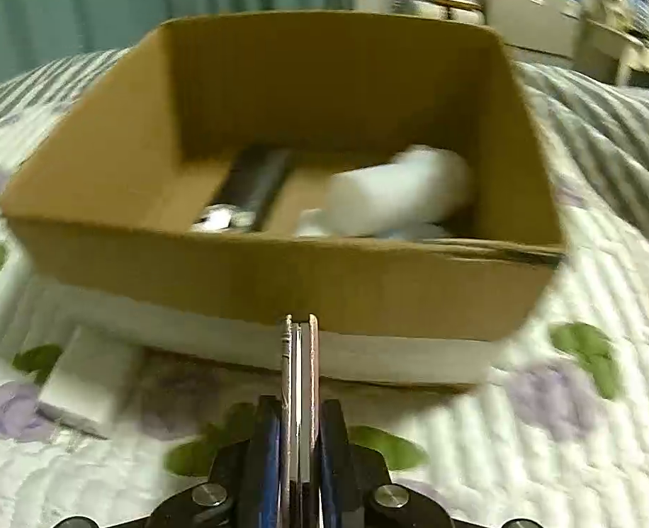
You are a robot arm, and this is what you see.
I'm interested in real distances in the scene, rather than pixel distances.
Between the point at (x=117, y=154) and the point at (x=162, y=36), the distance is 9.3 cm.
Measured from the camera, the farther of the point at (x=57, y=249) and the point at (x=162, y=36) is the point at (x=162, y=36).
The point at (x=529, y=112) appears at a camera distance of 17.2 cm.
